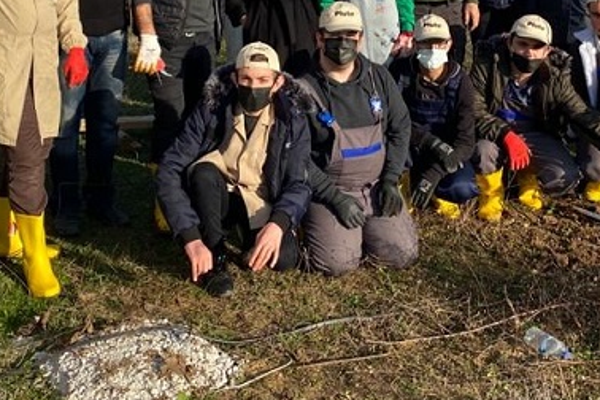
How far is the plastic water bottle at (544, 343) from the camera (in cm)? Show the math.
Endpoints: (525, 330), (571, 359)
Actual size: about 21.1 cm
Apparent size = sqrt((571 - 525)^2 + (359 - 330)^2) = 54 px
Focal length: about 990 px
Distance from the camera = focal length * actual size / apparent size = 990 * 21.1 / 54 = 386.8 cm
